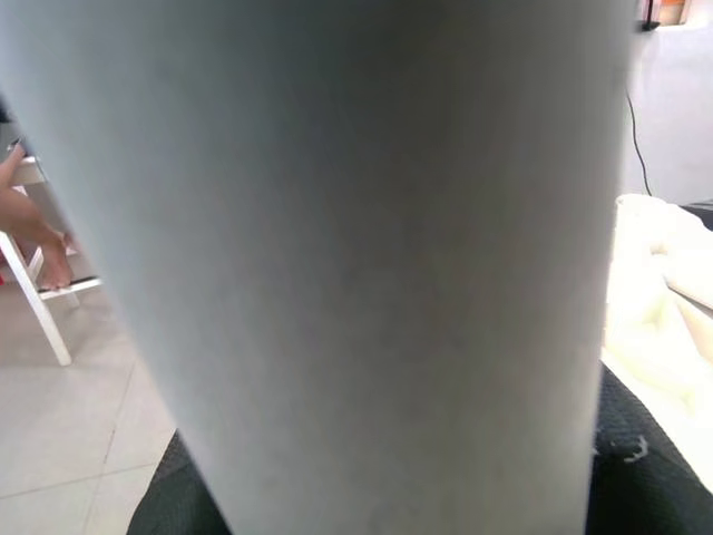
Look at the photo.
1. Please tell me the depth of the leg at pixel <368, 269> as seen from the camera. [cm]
5.0 cm.
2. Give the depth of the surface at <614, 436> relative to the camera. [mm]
63 mm.
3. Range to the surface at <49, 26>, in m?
0.044 m.
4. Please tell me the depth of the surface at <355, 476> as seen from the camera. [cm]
6.1 cm.
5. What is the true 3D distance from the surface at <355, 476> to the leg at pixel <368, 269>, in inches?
1.2 in.
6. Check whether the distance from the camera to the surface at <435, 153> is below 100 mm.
Yes.
